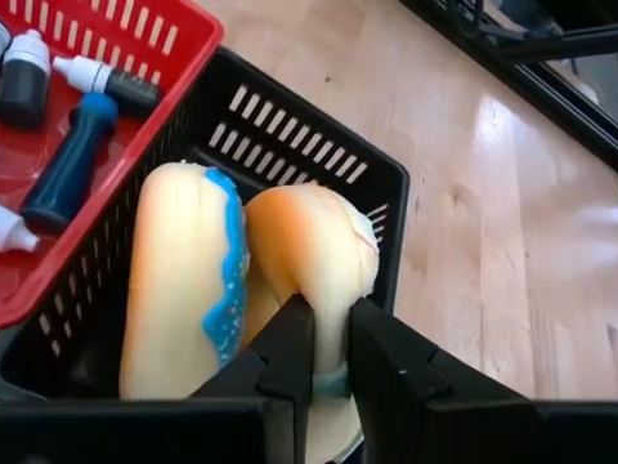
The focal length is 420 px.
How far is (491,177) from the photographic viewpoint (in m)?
0.36

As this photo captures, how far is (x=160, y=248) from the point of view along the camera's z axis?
109 mm

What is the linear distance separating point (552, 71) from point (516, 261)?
11.90 inches

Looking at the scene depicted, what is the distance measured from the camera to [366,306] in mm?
97

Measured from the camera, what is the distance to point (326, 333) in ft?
0.30

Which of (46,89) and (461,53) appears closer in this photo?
(46,89)

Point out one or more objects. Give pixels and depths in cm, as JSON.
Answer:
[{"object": "donut", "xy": [303, 279], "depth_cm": 10.0}, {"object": "black basket", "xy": [296, 142], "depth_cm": 20.2}]

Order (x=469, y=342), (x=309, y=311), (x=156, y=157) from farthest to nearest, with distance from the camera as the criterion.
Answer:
(x=469, y=342), (x=156, y=157), (x=309, y=311)

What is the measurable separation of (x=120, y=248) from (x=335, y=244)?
0.10 metres

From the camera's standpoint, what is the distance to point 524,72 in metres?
0.46

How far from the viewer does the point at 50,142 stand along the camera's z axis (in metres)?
0.17

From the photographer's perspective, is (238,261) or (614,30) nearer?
(238,261)

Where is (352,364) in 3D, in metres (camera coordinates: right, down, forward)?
(0.010, 0.030, 0.094)

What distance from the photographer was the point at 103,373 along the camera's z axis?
0.15 metres

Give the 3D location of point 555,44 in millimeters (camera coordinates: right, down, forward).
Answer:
(247, -188, 431)

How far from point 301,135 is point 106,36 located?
103 mm

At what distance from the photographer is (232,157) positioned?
21.2cm

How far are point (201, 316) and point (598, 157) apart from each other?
1.828ft
